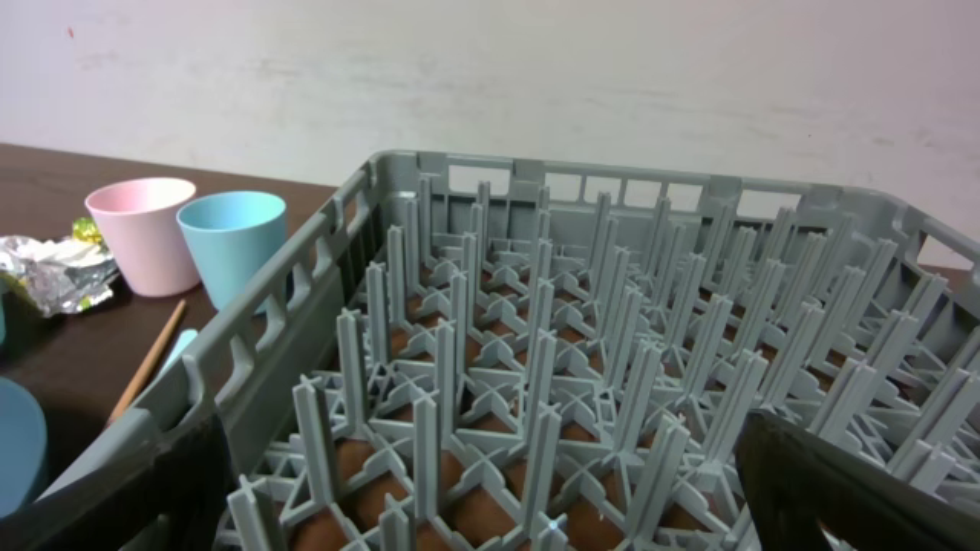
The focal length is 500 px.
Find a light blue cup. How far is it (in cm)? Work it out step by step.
Pixel: (230, 247)
Edges: (195, 260), (286, 223)
Span in the image = sqrt((286 - 195)^2 + (260 - 223)^2) = 98 px
Actual span: about 6.9 cm
Depth = focal length * actual span / span in the image = 500 * 6.9 / 98 = 35.2 cm
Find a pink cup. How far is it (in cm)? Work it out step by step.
Pixel: (158, 196)
Edges: (140, 180), (144, 294)
Span in the image = sqrt((144 - 140)^2 + (294 - 180)^2) = 114 px
Actual span: about 9.8 cm
Depth = focal length * actual span / span in the image = 500 * 9.8 / 114 = 43.0 cm
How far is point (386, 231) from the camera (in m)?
0.498
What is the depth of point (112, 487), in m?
0.067
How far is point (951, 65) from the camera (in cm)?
46.8
